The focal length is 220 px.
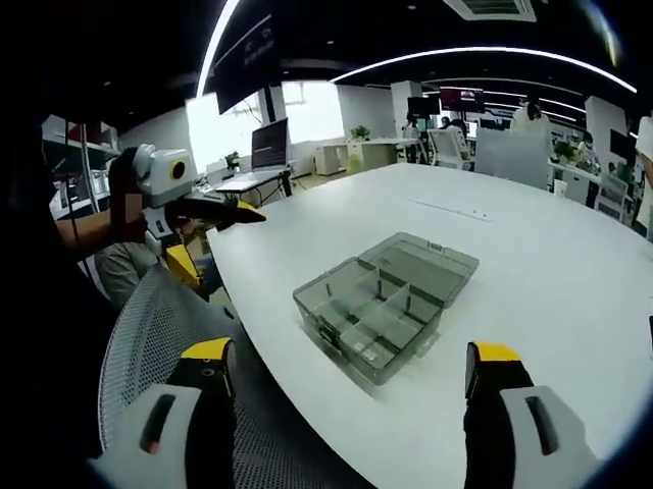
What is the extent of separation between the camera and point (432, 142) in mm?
2173

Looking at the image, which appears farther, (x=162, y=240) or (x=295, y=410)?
(x=295, y=410)

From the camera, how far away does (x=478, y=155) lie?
939mm

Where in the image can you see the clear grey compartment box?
(369, 311)

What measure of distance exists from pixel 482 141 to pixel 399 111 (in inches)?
226.79

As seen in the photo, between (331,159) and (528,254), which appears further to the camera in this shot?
(331,159)

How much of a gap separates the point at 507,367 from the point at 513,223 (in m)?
0.560

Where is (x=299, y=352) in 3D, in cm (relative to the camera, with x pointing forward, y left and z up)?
(24.7, 5.5, -13.2)

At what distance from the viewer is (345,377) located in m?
0.211

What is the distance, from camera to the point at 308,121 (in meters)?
4.560

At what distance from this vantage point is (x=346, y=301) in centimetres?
27.4

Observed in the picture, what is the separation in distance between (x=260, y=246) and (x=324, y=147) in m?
4.446

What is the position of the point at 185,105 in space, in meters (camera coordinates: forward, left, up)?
(2.736, 3.210, 2.917)

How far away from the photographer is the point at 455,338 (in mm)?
227

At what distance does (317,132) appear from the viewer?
188.11 inches

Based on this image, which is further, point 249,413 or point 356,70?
point 356,70

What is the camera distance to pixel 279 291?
358 millimetres

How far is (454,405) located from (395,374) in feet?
0.256
